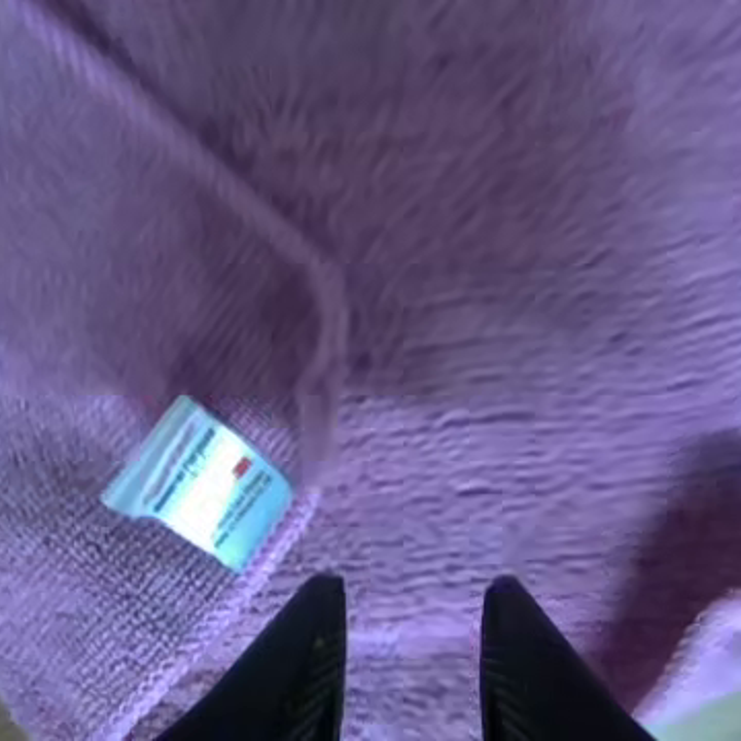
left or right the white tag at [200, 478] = left
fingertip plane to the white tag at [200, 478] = 34mm
